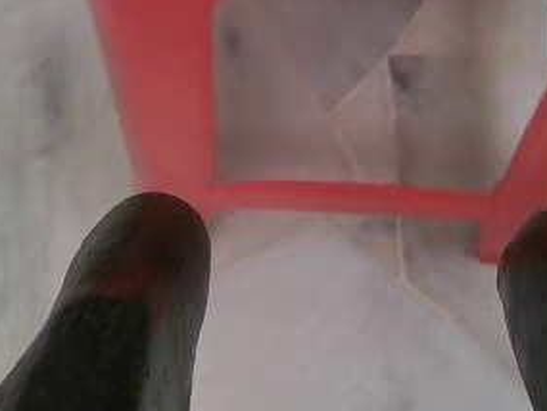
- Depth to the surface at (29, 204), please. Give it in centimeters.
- The camera is 67.8 cm from the surface at (29, 204).
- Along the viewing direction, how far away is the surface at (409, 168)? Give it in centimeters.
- The camera is 67.8 cm from the surface at (409, 168).
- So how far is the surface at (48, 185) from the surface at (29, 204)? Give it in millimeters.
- 23 mm or so.
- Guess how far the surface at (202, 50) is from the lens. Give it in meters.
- I'd say 0.345 m.
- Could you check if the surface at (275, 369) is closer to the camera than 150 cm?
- yes
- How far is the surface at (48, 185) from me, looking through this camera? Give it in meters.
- That's 0.681 m.
